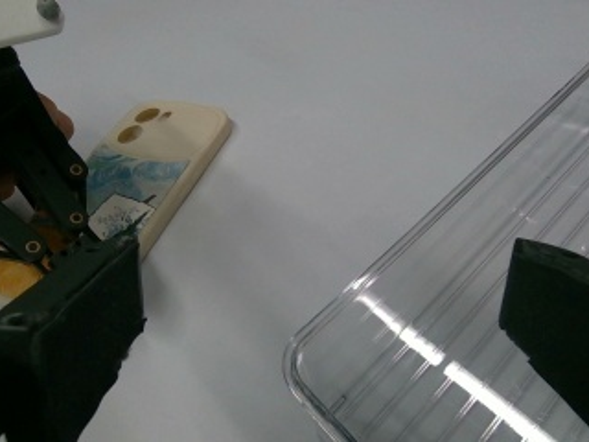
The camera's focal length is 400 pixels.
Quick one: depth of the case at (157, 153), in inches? About 9.9 in.
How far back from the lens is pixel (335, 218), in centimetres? Close to 21.8 cm.
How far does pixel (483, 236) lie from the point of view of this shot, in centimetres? Estimated at 20.0 cm.
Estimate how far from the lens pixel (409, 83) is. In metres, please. 0.281 m, roughly.
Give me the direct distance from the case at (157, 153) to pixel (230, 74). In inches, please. About 4.1 in apart.
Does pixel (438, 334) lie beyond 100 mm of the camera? yes
